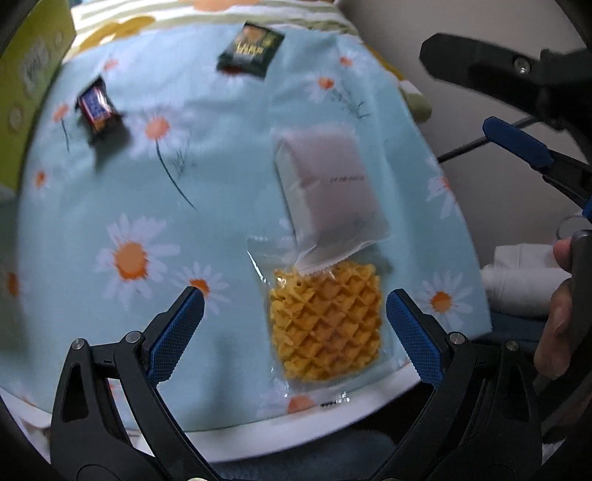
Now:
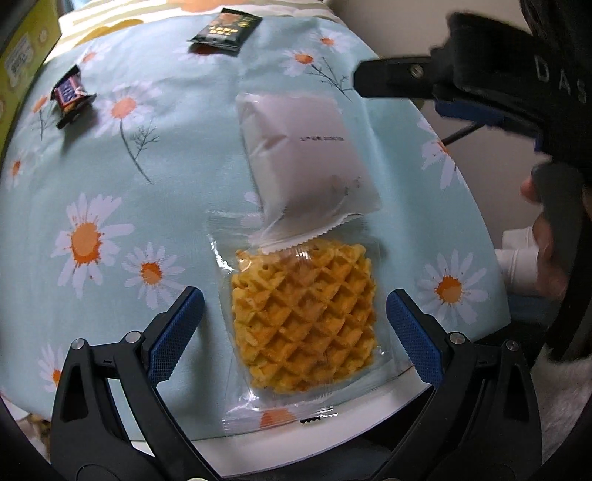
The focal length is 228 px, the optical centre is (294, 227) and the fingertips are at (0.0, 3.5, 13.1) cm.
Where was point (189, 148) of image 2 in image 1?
[227, 175]
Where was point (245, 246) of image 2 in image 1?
[281, 266]
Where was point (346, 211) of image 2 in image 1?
[363, 239]
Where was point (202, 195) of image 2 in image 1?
[241, 221]
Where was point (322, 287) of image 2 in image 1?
[342, 300]
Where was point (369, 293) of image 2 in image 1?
[377, 304]
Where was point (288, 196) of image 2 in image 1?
[319, 229]
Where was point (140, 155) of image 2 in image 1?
[181, 180]
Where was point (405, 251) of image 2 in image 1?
[407, 267]
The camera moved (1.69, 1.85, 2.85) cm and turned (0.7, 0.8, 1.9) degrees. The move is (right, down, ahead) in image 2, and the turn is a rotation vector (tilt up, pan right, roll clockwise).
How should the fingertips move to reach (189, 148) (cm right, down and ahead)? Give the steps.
Match in image 1: (227, 175)
Lens distortion: too large to triangulate
Depth ≈ 13.7 cm
Right of the camera ≈ -7.1 cm
Down from the camera ≈ -5.4 cm
Offset = (right, down, depth) - fingertips = (-7.1, -5.4, 13.7) - (0.0, 3.5, 13.1) = (-7.1, -8.9, 0.6) cm
Between the fingers? no
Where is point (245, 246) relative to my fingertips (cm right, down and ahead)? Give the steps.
Match in image 1: (281, 266)
Lens distortion: small
With the camera's turn undone = (281, 266) rotated by (-0.7, -0.8, -1.9) degrees = (279, 269)
Parallax in x = 279 - 245 = 34 px
Pixels from centre = 279 - 294 = -15 px
Depth = (focal length · move right - pixels from centre · move ahead) / parallax = (228 · 1.69 - (-15) · 2.85) / 34 = (385.32 - (-42.75)) / 34 = 428.07 / 34 = 12.6 cm
Right of the camera = (x - centre x) · depth / focal length = (245 - 294) · 12.6 / 228 = -2.7 cm
Down from the camera = (y - centre y) · depth / focal length = (246 - 227) · 12.6 / 228 = 1.1 cm
Offset = (right, down, depth) - fingertips = (-2.7, 1.1, 12.6) - (0.0, 3.5, 13.1) = (-2.7, -2.4, -0.5) cm
Between the fingers? no
